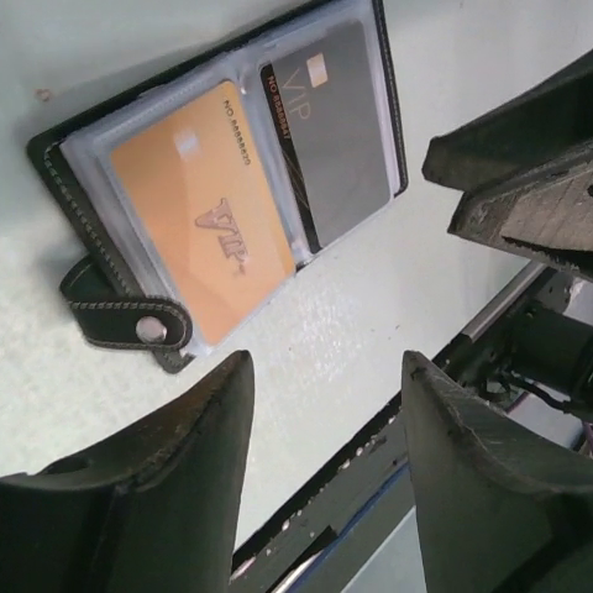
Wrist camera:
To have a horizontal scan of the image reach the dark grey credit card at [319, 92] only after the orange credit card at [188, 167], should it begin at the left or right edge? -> left
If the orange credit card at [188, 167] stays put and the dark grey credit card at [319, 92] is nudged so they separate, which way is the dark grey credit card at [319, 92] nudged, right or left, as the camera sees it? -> right
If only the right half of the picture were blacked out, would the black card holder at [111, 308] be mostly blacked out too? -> no
